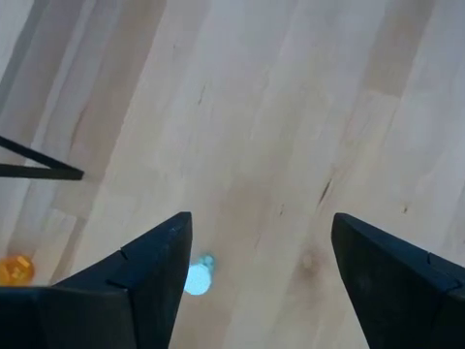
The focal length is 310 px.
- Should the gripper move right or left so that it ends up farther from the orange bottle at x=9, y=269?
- Right
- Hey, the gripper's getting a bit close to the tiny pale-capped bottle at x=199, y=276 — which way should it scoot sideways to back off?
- Right
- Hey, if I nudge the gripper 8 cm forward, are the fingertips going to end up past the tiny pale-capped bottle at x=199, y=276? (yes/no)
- No
